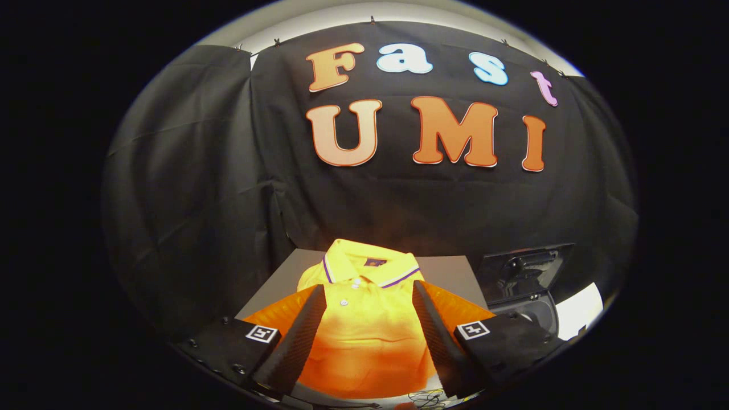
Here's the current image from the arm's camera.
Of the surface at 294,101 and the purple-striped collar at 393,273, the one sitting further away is the surface at 294,101.
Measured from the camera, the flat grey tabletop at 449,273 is 34.3 centimetres away.
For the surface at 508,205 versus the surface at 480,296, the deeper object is the surface at 508,205.
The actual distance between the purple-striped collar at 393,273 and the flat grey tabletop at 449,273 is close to 13.2 centimetres.
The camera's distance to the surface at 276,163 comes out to 74.4 centimetres.
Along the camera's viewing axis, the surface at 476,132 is 60.9 centimetres out.
